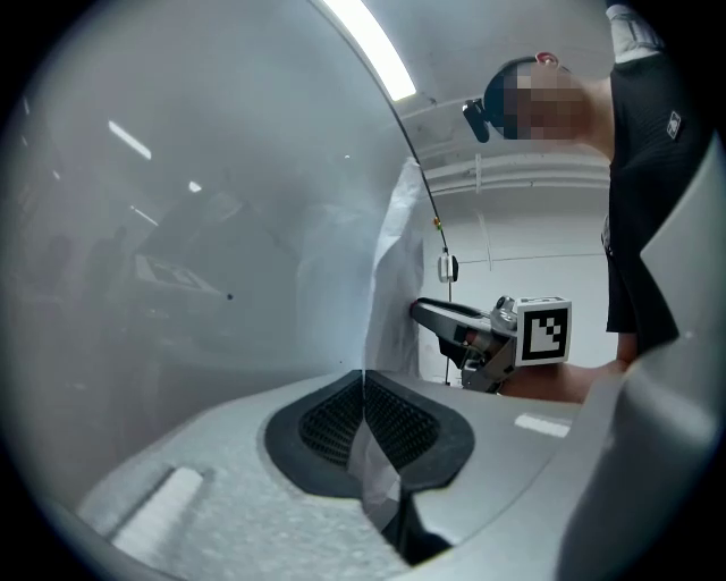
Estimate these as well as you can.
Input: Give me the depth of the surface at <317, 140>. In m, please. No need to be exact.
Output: 0.11 m
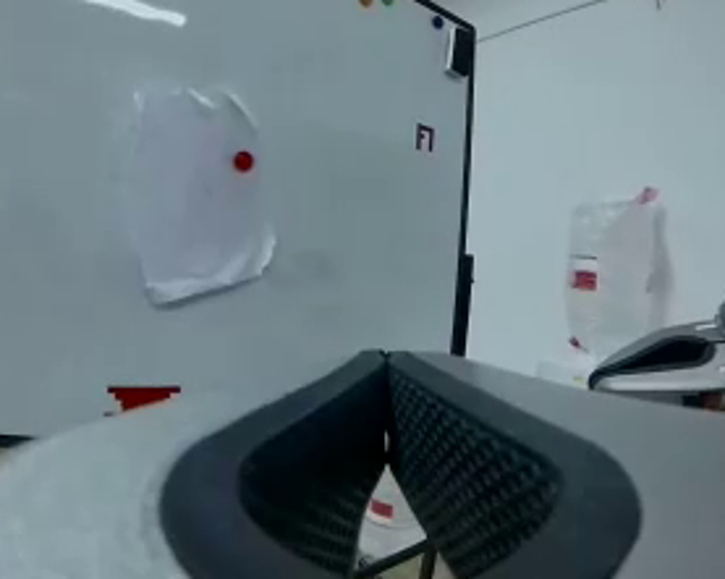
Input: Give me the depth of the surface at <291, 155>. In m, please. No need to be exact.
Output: 0.64 m
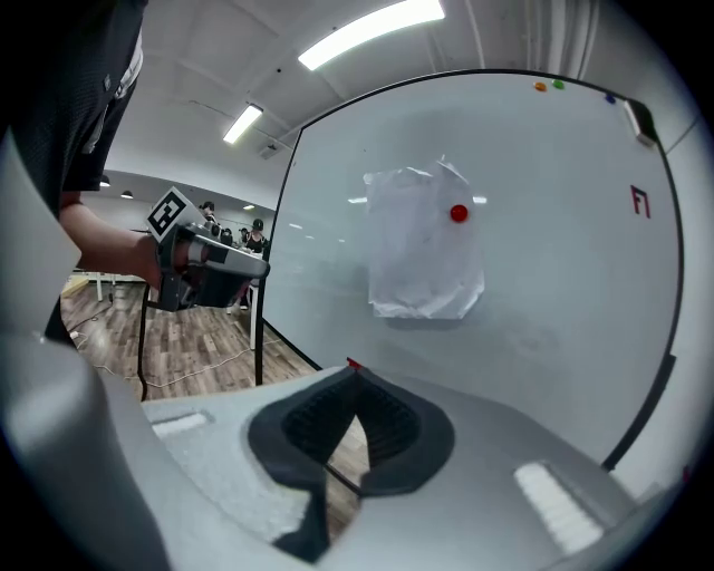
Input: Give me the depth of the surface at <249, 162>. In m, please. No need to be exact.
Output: 3.27 m
